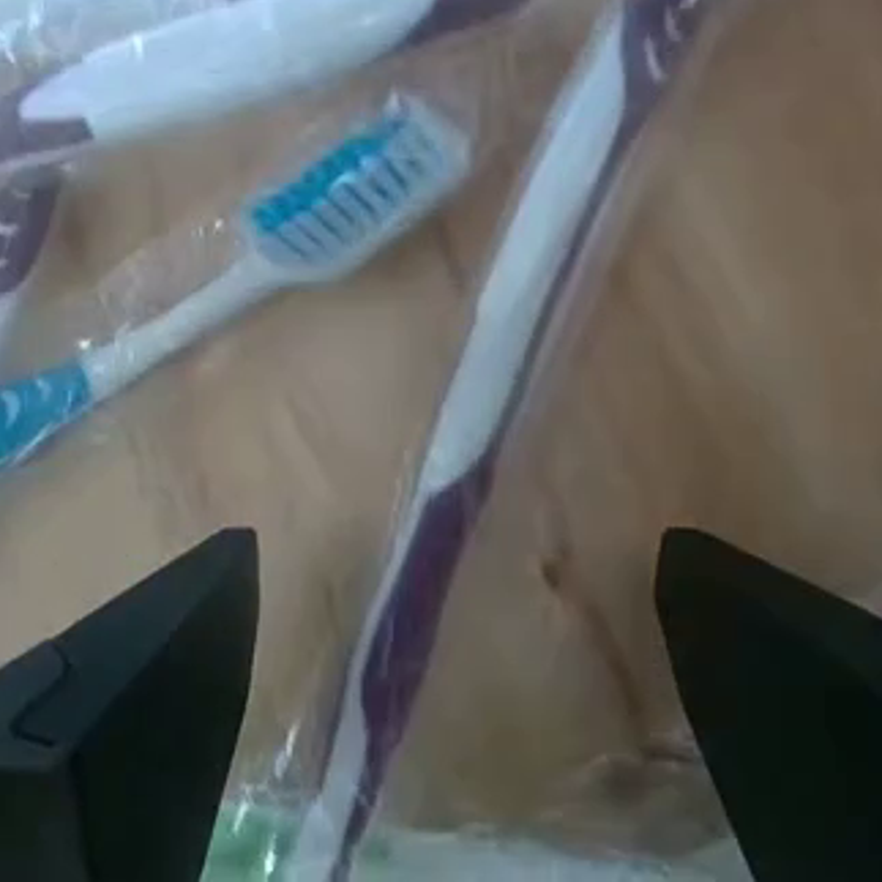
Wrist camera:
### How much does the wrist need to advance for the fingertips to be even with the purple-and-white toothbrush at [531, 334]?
12 mm ahead.

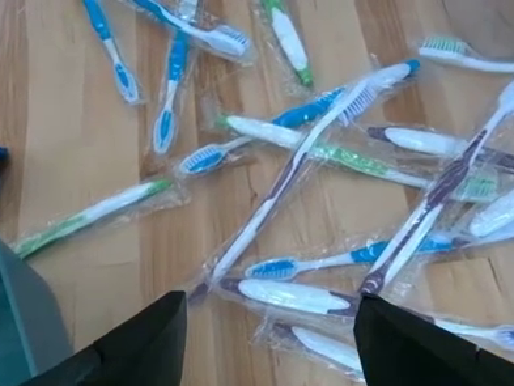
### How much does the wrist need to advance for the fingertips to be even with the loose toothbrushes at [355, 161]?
180 mm ahead.

